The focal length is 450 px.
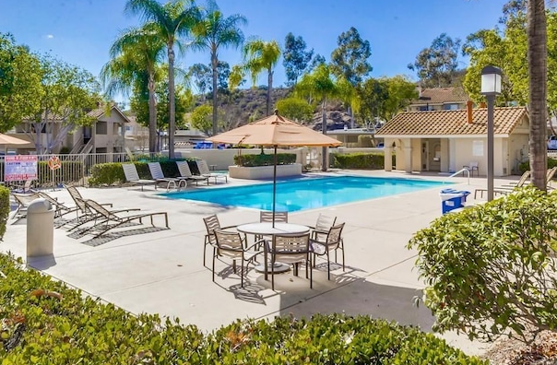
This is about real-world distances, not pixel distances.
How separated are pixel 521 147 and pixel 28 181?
26595 millimetres

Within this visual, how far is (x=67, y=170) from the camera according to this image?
21049mm

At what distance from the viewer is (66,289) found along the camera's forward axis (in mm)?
4355

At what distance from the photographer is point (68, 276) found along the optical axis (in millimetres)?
7066

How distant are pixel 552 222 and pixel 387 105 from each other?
54524 mm

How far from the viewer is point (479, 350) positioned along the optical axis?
4.43m

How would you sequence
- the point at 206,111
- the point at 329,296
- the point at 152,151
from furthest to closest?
the point at 206,111, the point at 152,151, the point at 329,296

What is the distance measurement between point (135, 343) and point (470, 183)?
2184cm

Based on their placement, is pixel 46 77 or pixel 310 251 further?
pixel 46 77

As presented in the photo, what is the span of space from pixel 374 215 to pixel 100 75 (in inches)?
797

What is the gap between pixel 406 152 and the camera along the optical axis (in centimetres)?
2990

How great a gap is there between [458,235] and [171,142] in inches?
919

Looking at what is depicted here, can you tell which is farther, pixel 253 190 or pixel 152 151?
pixel 152 151

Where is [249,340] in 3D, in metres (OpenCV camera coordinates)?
(-0.20, 1.11, 3.18)

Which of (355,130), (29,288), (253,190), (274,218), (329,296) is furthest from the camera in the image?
(355,130)

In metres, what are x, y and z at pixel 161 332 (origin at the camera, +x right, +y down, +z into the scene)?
(-0.91, 1.16, 3.52)

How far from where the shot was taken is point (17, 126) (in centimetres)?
4221

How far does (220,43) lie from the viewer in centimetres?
3184

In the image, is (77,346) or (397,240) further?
(397,240)

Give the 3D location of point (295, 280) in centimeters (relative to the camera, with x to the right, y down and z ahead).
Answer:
(26, 151, 695)

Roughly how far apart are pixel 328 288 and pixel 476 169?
2298 cm

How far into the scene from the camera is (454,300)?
357 cm

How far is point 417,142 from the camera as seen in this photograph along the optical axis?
30013mm
